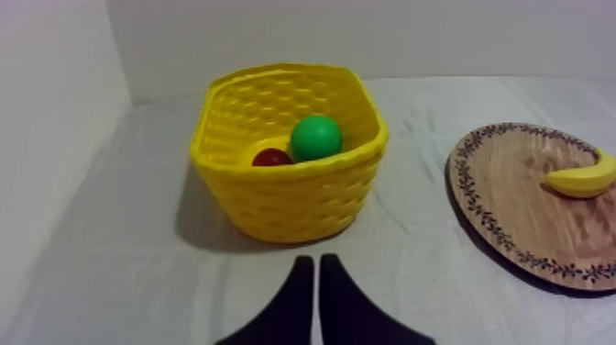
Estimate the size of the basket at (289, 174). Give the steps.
Physical size ~ 17.3 cm
Edge pixels: (190, 153), (383, 153)
Apparent size = 383 - 190 = 193 px
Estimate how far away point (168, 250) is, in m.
0.356
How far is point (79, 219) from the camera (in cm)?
40.4
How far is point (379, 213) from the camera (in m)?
0.380
